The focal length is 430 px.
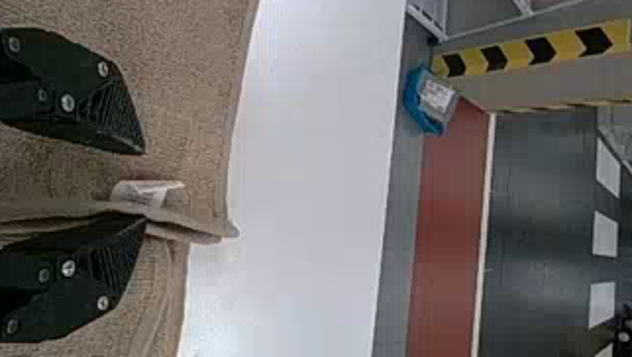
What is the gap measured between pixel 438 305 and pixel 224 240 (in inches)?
89.36

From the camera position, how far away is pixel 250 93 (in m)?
0.29

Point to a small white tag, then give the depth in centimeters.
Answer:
[148,191], 21.3 centimeters

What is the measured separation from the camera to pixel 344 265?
368mm

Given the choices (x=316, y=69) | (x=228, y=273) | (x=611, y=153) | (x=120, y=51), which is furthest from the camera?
(x=611, y=153)

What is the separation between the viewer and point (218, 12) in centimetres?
25.5

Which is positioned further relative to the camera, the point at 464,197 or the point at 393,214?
the point at 464,197

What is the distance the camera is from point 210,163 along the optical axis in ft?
0.82

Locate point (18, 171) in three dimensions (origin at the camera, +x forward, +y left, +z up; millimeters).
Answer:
(182, 133, 3)

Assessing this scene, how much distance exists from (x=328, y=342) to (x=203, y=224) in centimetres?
17.6

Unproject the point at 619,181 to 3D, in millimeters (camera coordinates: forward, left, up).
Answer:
(7161, -4909, -49)

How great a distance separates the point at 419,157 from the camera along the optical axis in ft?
6.99

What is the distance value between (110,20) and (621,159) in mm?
8460

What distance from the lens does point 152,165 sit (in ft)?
0.75

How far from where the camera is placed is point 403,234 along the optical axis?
203.2 centimetres

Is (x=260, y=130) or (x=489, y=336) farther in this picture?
(x=489, y=336)

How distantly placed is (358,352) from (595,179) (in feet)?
21.16

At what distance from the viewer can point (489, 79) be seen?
86.46 inches
